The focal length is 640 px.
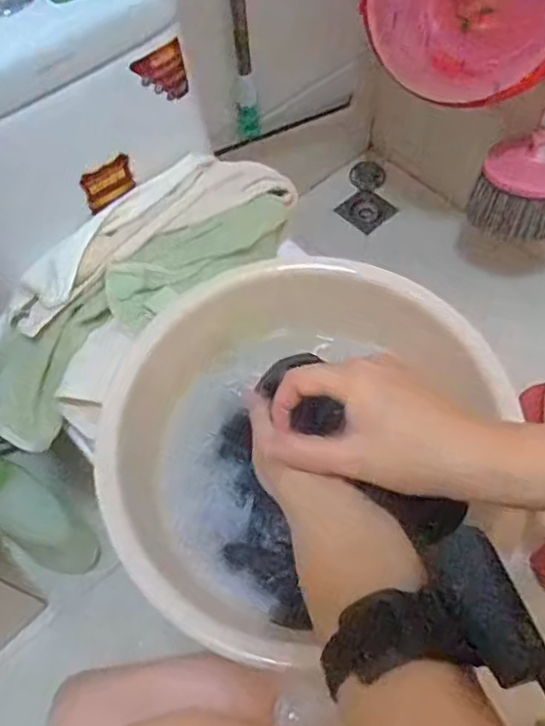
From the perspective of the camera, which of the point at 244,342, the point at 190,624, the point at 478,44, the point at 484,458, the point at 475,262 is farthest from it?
the point at 475,262

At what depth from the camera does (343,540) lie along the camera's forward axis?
379mm

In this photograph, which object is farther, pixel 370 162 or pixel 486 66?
pixel 370 162

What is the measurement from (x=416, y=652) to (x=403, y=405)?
0.425 feet

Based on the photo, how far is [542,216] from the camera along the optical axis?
108.4 centimetres

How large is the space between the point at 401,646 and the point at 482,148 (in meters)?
1.309

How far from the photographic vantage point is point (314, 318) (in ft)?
2.108

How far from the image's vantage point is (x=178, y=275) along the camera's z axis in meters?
0.704

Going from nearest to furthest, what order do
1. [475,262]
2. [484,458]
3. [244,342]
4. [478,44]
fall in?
[484,458] < [244,342] < [478,44] < [475,262]

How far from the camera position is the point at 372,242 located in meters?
1.601

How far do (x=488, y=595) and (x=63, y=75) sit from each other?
22.97 inches

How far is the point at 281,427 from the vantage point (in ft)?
1.332

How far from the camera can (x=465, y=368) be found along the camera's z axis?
0.639m

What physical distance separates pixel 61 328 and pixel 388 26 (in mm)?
724

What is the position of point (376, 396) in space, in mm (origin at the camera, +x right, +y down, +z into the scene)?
(61, 19, 382)

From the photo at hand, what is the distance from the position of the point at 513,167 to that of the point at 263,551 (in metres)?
0.787

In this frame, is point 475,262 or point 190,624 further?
point 475,262

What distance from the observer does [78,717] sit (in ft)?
2.445

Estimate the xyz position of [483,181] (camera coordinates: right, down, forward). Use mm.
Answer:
(348, -299, 1052)

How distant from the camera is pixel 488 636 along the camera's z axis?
1.022ft

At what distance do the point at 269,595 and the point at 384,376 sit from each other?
263 mm

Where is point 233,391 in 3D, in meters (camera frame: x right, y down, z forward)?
(-0.039, 0.027, 0.637)

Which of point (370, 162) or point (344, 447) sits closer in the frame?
point (344, 447)
